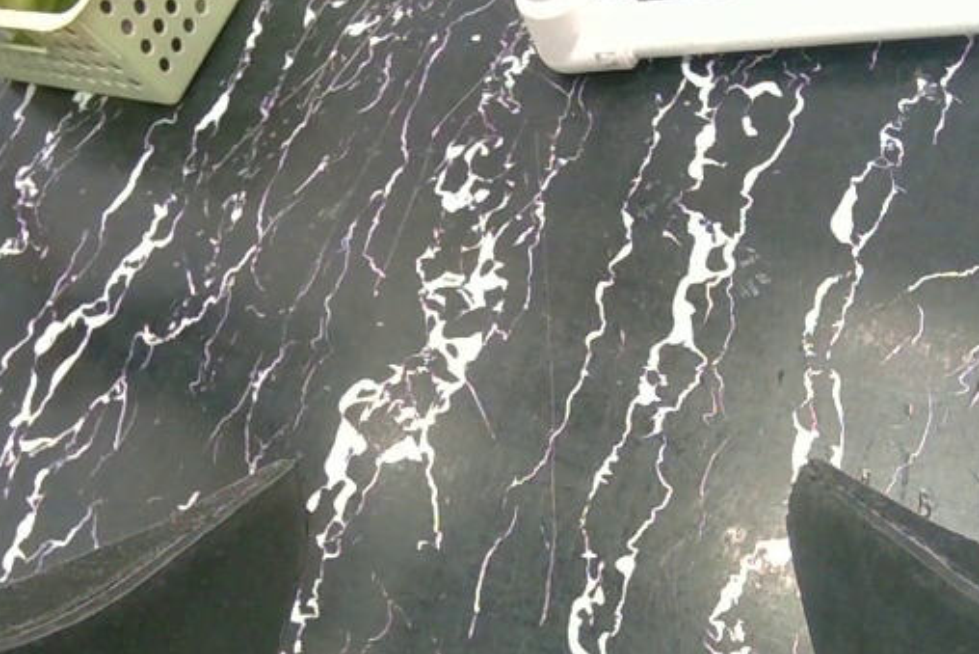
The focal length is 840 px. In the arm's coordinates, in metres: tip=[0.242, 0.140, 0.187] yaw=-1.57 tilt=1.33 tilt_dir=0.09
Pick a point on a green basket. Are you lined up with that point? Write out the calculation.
Green basket: at (120, 47)
Spot straight below the gripper: (708, 619)
Gap right in the picture ≈ -0.292 m
Gap up in the picture ≈ 0.316 m
Picture right, in the arm's axes = (cos(yaw), sin(yaw)) = (cos(-1.57), sin(-1.57)) = (0.001, -1.000)
Picture up, in the arm's axes = (-sin(yaw), cos(yaw)) = (1.000, 0.001)
Move = gap right × picture right + gap up × picture up = -0.292 × (0.001, -1.000) + 0.316 × (1.000, 0.001) = (0.316, 0.292) m
Goal = tip + move = (0.242, 0.140) + (0.316, 0.292) = (0.558, 0.432) m
Length of the move = √(0.316² + 0.292²) = 0.430 m
Lined up (within 0.02 m)? 0.430 ≥ 0.02, so no
